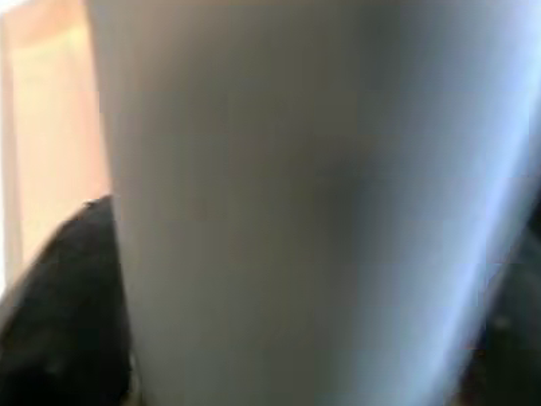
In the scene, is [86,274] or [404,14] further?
[86,274]

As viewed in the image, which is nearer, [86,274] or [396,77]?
[396,77]

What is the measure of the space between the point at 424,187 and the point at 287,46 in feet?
0.06

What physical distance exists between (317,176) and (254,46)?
1.3 centimetres

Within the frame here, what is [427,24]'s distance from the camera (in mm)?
43

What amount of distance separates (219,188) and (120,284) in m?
0.02

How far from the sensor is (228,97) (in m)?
0.05

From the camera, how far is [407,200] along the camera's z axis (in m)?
0.05

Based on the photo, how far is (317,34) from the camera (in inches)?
1.67

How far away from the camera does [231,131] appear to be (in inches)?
1.87

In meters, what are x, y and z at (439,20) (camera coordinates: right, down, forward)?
(0.014, -0.015, 0.043)

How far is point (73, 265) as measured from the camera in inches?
2.62

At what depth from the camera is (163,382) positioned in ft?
0.20

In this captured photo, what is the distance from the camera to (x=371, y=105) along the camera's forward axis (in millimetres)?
46

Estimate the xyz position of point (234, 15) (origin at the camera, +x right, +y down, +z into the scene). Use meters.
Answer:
(-0.003, -0.015, 0.042)

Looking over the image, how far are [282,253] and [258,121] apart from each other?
0.046 feet

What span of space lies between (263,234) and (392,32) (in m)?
0.02

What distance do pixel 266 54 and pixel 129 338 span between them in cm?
3.8

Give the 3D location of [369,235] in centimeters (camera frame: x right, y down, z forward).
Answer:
(0.9, 0.3, 5.3)

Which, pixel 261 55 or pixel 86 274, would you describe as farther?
pixel 86 274

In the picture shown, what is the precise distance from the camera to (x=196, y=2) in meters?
0.04
